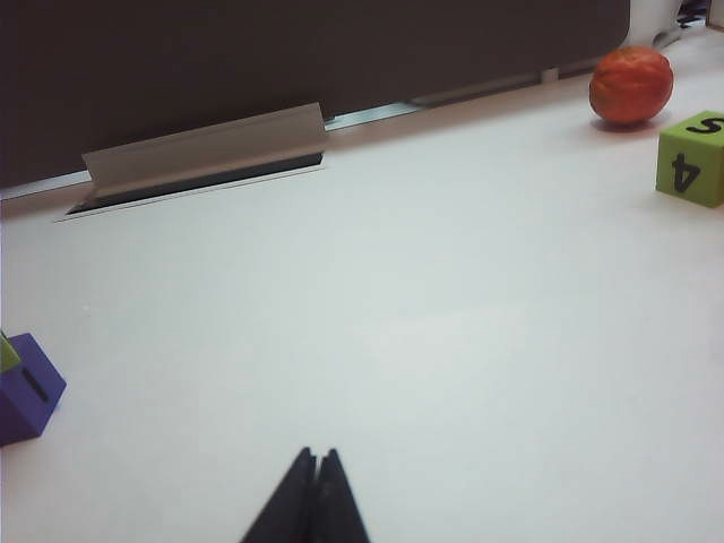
Depth-wise, the spot at (412, 162) or the orange fruit at (632, 84): which comes first? Answer: the orange fruit at (632, 84)
which one closer to camera, the spot at (152, 432) or the spot at (242, 175)? Answer: the spot at (152, 432)
How distant is the spot at (247, 354) from the spot at (410, 432) in centimetres? Answer: 14.3 cm
